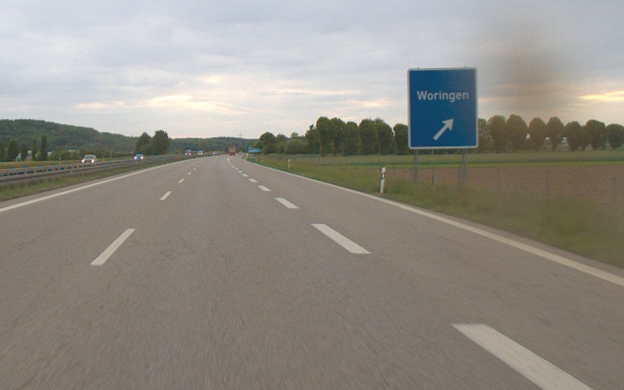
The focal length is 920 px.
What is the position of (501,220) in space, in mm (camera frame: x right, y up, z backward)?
(4136, -517, -20721)

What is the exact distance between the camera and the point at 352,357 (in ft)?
23.5

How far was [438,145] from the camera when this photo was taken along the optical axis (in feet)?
124

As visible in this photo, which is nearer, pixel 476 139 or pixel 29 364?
pixel 29 364

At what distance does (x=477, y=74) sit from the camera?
37350 millimetres

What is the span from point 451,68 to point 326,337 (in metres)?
30.9

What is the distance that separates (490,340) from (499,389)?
1628 mm

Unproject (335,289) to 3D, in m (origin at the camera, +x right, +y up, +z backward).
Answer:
(0.27, -1.03, -10.63)

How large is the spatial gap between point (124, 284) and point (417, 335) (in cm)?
399

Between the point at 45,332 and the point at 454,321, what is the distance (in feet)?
12.3

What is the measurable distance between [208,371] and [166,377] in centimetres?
41

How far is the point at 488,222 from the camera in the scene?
848 inches

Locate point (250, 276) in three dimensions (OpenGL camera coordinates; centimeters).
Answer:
(-77, -98, -1160)

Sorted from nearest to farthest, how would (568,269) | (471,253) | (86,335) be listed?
1. (86,335)
2. (568,269)
3. (471,253)

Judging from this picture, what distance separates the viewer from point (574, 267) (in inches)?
524

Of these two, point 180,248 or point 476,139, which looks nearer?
point 180,248

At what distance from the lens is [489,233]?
18868mm

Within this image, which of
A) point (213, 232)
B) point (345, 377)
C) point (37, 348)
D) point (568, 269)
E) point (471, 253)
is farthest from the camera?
point (213, 232)

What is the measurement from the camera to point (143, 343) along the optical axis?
24.6 feet

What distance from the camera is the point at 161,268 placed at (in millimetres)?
12269

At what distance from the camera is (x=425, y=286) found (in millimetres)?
10972

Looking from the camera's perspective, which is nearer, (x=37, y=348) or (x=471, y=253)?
(x=37, y=348)

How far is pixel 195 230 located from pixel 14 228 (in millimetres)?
3746
